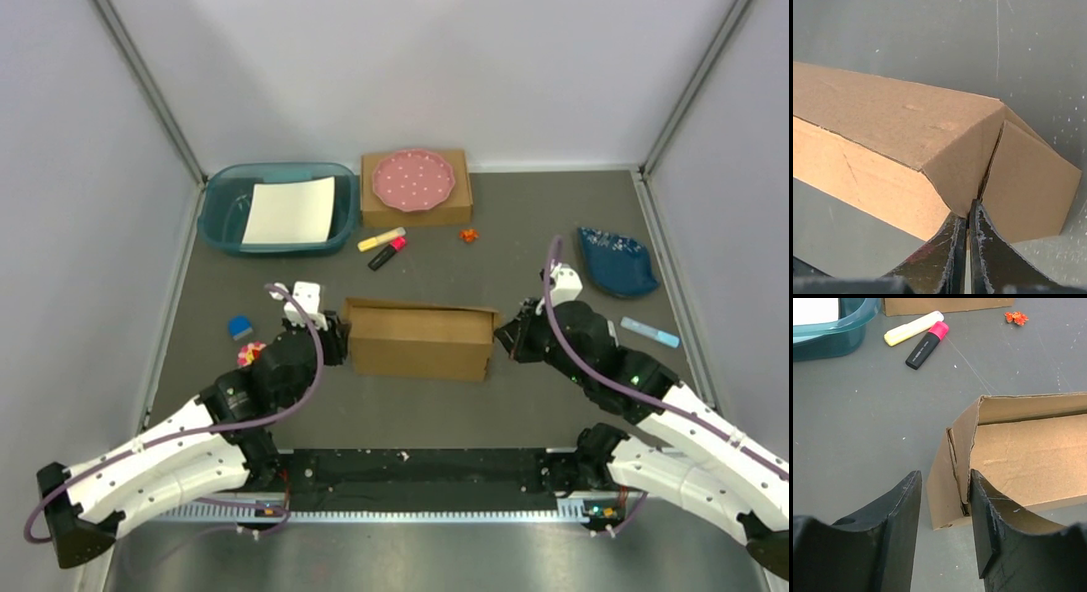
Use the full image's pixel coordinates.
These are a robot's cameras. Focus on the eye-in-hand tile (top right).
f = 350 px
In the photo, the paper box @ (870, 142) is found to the left of the gripper.
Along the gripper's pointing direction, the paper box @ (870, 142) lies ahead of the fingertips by 0.7 inches.
